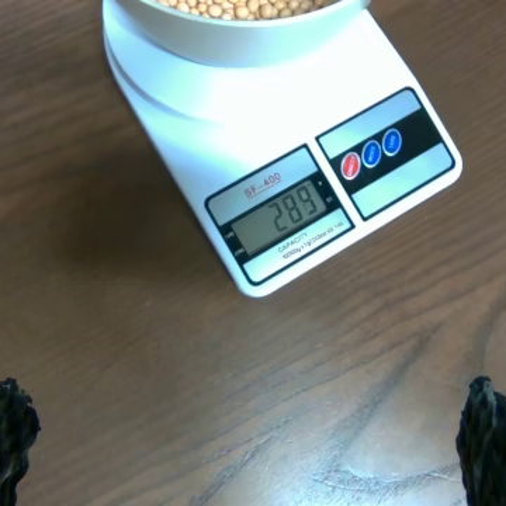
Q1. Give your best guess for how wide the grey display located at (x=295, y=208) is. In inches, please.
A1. 0.8in

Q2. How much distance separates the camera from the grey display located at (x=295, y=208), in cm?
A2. 25.4cm

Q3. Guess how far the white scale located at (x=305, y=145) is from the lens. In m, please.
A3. 0.257m

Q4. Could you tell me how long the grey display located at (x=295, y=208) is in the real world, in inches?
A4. 2.0in

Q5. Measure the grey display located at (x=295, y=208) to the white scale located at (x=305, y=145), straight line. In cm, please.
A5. 3.7cm

